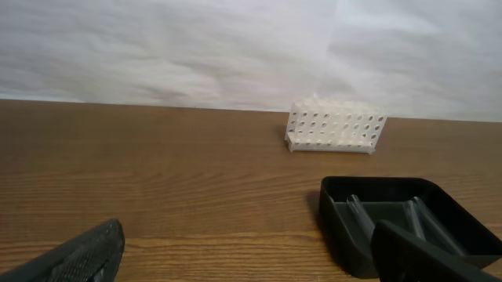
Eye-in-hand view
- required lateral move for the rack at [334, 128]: right
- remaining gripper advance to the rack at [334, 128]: 38.2 cm
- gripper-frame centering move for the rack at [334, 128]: right by 15.9 cm, down by 11.8 cm
